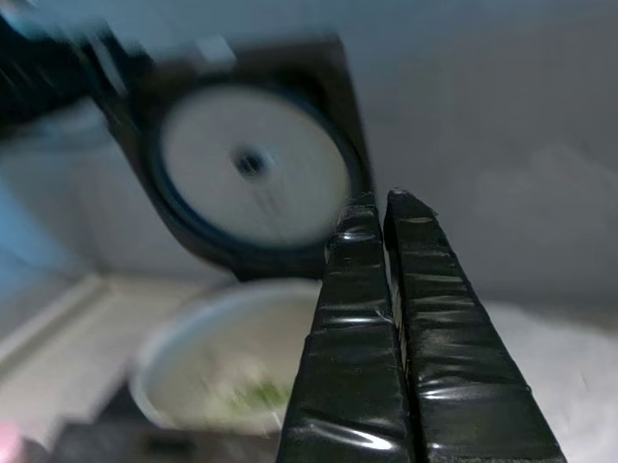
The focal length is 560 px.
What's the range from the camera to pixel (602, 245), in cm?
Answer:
69.2 cm.
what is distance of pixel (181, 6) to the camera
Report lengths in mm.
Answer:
794 mm.
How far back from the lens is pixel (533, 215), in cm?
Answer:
71.2 cm.
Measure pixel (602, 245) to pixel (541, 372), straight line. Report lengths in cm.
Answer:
18.2 cm.
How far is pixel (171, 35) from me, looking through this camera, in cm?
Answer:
82.2 cm.
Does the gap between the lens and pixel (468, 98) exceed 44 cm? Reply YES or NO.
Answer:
YES.
